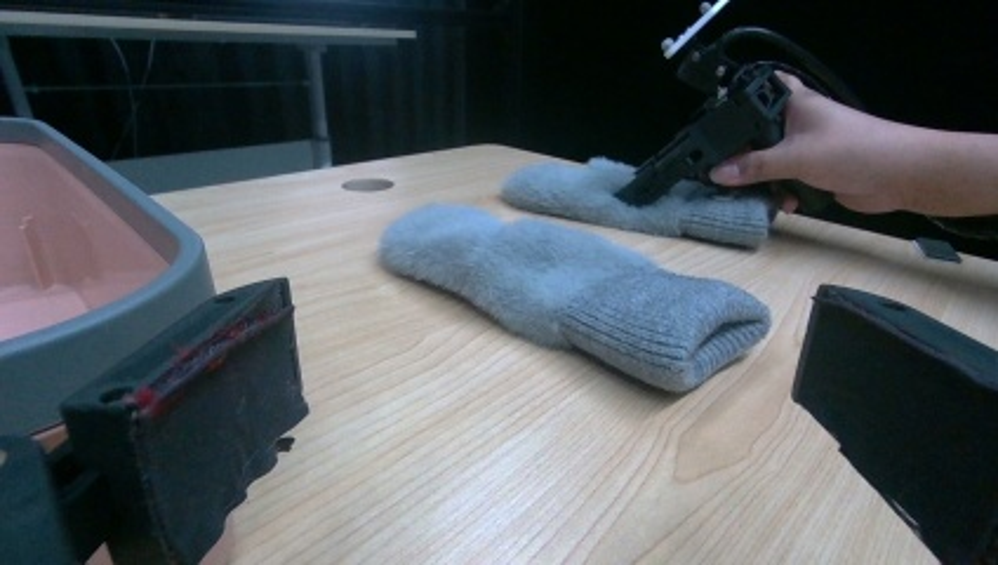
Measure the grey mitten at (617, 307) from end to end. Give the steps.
Actual size ≈ 20.8 cm
Opposite edges: (393, 226), (743, 353)
Size in pixels = √((743 - 393)² + (353 - 226)²) = 372 px
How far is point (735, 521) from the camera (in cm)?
15.9
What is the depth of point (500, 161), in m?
0.616
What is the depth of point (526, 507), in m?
0.162
